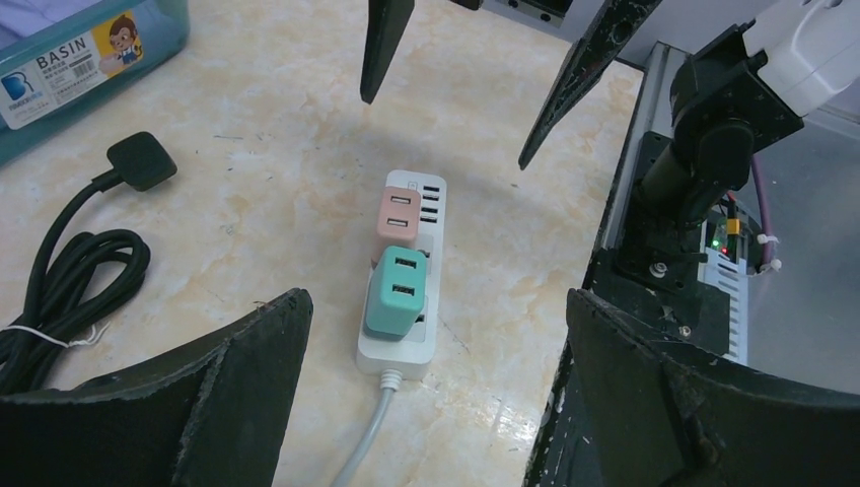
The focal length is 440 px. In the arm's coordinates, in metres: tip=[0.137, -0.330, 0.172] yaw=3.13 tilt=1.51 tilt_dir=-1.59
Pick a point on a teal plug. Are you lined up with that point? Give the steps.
Teal plug: at (396, 298)
Going straight down, the gripper lands at: (404, 424)
Gap right in the image ≈ -0.012 m
Gap up in the image ≈ 0.045 m
Image right, in the arm's axes = (cos(yaw), sin(yaw)) = (cos(3.13), sin(3.13)) = (-1.000, 0.012)
Image up, in the arm's axes = (-sin(yaw), cos(yaw)) = (-0.012, -1.000)
Move = gap right × image right + gap up × image up = -0.012 × (-1.000, 0.012) + 0.045 × (-0.012, -1.000) = (0.011, -0.045) m
Target = tip + move = (0.137, -0.330) + (0.011, -0.045) = (0.148, -0.375) m
Distance to move = √(0.011² + (-0.045)²) = 0.046 m
Lined up (within 0.02 m)? 0.046 ≥ 0.02, so no
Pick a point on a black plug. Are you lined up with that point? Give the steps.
Black plug: at (144, 166)
Going straight down, the gripper lands at: (404, 424)
Gap right in the image ≈ -0.199 m
Gap up in the image ≈ 0.161 m
Image right, in the arm's axes = (cos(yaw), sin(yaw)) = (cos(3.13), sin(3.13)) = (-1.000, 0.012)
Image up, in the arm's axes = (-sin(yaw), cos(yaw)) = (-0.012, -1.000)
Move = gap right × image right + gap up × image up = -0.199 × (-1.000, 0.012) + 0.161 × (-0.012, -1.000) = (0.197, -0.163) m
Target = tip + move = (0.137, -0.330) + (0.197, -0.163) = (0.334, -0.493) m
Distance to move = √(0.197² + (-0.163)²) = 0.256 m
Lined up (within 0.02 m)? 0.256 ≥ 0.02, so no
